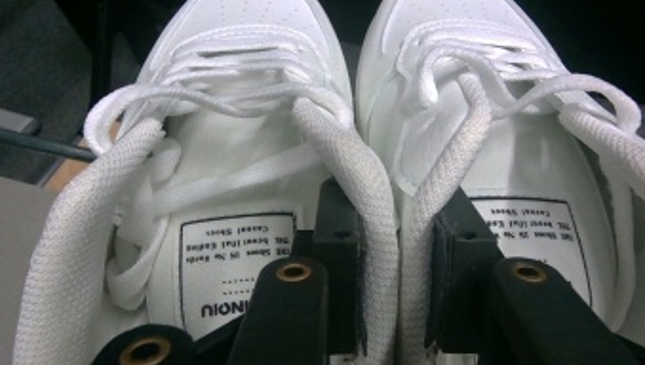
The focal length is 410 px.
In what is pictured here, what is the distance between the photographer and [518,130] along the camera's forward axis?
0.147 m

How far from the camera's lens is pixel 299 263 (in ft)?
0.250

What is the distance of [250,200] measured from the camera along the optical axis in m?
0.139

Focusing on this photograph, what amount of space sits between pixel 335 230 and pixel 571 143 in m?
0.107

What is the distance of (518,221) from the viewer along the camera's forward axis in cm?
13.2

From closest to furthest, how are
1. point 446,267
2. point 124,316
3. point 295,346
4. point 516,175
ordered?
point 295,346 → point 446,267 → point 124,316 → point 516,175

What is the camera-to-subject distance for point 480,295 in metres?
0.077

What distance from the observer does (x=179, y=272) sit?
0.411 feet

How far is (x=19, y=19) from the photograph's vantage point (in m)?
1.696

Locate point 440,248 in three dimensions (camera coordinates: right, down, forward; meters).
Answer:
(0.024, 0.013, 0.082)

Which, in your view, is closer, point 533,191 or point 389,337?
point 389,337

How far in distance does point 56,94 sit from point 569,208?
65.53 inches

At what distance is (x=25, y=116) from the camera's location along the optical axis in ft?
4.511

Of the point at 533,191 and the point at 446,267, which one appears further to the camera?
the point at 533,191

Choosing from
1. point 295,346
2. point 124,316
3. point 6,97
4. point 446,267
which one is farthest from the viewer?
point 6,97

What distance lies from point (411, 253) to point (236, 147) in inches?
3.35

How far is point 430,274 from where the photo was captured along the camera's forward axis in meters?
0.087

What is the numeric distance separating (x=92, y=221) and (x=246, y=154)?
0.061 metres

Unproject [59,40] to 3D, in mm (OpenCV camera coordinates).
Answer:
(-977, -529, 1612)

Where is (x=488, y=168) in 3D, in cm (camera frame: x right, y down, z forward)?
(5.9, -0.5, 14.4)

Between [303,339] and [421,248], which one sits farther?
[421,248]

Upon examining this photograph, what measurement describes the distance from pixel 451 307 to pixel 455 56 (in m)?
0.102

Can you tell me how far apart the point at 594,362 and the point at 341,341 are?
0.045 m
